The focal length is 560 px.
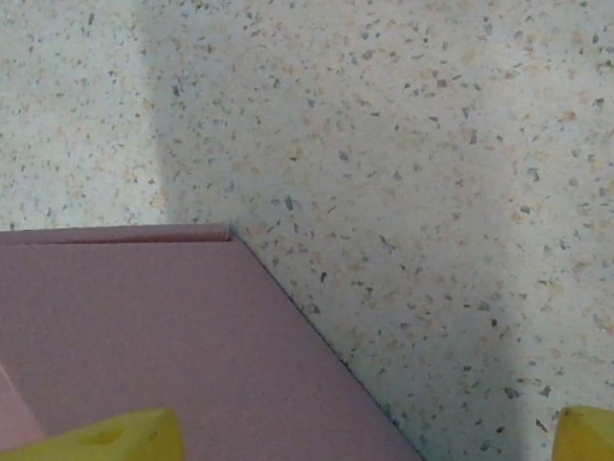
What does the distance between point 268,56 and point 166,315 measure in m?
0.107

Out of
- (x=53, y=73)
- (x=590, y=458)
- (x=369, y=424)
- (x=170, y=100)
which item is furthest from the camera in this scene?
(x=53, y=73)

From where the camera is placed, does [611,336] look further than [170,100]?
No

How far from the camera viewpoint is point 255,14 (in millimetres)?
212

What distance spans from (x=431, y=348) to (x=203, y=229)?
92 millimetres

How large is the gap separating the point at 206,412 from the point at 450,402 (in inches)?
3.06

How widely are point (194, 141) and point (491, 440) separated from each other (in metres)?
0.153

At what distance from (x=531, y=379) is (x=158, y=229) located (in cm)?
12.7

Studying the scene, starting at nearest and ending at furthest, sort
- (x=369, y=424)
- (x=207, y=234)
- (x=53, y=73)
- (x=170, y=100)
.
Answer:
1. (x=369, y=424)
2. (x=207, y=234)
3. (x=170, y=100)
4. (x=53, y=73)

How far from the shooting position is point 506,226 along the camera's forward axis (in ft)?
0.534

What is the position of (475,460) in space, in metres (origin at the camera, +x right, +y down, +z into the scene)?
(0.051, 0.070, 0.165)

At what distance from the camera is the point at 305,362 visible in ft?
0.570

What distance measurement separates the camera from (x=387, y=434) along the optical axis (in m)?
0.171

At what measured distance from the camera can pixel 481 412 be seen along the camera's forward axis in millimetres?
164

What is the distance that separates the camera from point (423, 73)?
17.8 centimetres

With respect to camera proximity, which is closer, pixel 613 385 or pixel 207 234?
pixel 613 385

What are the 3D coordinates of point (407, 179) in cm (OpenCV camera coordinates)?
(3.3, -1.7, 17.9)

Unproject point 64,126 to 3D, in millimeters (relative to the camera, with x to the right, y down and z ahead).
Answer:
(-110, -47, 263)

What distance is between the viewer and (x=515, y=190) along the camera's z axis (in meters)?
0.162

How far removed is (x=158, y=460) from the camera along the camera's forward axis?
87 millimetres

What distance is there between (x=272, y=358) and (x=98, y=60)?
16.5 centimetres

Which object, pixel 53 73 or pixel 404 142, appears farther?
pixel 53 73

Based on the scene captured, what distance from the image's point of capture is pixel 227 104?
0.713ft
